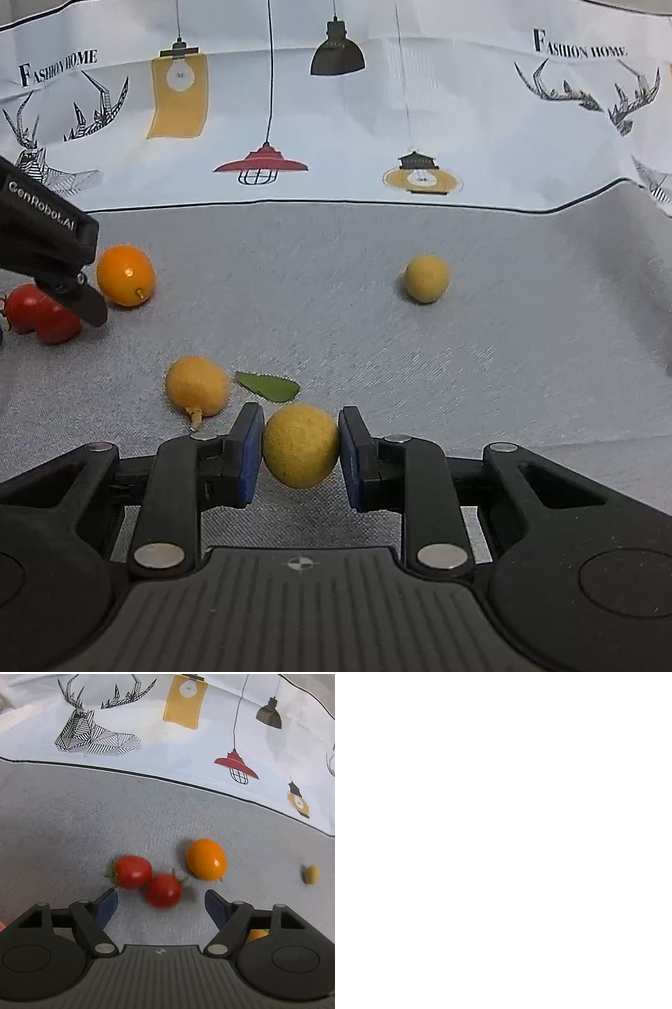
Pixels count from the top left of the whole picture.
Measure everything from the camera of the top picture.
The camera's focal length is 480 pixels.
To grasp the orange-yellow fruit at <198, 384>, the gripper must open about 28 millimetres.
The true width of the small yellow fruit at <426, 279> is 27 millimetres.
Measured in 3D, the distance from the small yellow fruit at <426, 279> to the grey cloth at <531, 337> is 69 millimetres.
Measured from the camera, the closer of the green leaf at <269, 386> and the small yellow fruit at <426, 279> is the green leaf.
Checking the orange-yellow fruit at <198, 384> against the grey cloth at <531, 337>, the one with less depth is the orange-yellow fruit.
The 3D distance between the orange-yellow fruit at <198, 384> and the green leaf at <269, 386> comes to 36 millimetres.
